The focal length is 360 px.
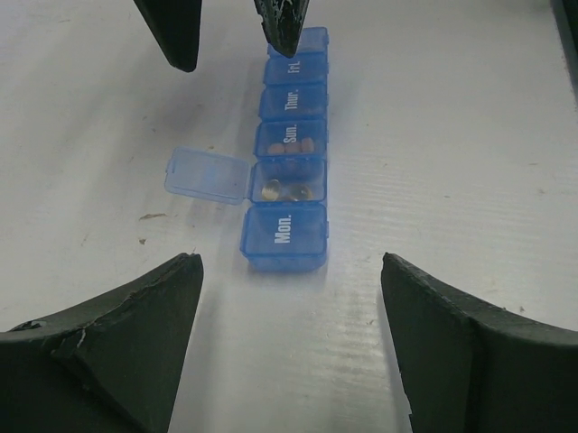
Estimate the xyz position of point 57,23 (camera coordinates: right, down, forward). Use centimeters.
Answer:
(-22.1, -18.8, 33.4)

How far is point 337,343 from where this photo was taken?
0.157 m

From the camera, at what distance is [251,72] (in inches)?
10.15

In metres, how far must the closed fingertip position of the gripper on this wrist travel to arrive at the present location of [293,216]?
0.025

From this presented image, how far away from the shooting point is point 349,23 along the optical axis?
0.892ft

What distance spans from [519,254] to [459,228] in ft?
0.095

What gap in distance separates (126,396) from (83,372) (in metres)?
0.022

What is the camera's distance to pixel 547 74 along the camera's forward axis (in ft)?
0.722

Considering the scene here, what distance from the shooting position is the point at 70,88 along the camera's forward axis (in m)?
0.279

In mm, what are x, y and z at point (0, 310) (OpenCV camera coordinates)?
(-155, 49, 188)

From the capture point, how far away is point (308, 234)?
0.526 ft

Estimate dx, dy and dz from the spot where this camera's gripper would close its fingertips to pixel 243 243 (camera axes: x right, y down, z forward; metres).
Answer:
(-0.021, -0.007, 0.015)

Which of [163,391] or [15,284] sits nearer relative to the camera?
[163,391]

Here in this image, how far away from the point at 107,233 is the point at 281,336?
0.119 meters

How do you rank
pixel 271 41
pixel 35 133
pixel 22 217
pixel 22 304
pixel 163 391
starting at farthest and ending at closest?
pixel 35 133
pixel 22 217
pixel 22 304
pixel 271 41
pixel 163 391

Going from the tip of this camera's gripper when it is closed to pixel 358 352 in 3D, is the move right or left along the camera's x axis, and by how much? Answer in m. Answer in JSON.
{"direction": "right", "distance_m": 0.030}

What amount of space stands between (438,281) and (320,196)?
77 mm

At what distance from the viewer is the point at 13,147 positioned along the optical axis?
0.253 meters

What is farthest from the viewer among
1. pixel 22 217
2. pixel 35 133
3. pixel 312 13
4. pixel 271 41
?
pixel 312 13

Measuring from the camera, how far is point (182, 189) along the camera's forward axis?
17.0 cm

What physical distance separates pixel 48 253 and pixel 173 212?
3.00 inches

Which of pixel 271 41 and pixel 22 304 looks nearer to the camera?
pixel 271 41

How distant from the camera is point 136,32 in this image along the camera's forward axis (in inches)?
12.07

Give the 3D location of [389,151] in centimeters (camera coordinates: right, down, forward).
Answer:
(5.8, -4.0, 20.6)

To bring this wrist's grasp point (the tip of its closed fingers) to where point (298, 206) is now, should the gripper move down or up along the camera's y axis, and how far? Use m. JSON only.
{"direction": "up", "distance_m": 0.025}

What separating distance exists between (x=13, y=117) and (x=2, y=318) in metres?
0.168

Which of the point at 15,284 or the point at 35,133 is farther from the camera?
the point at 35,133
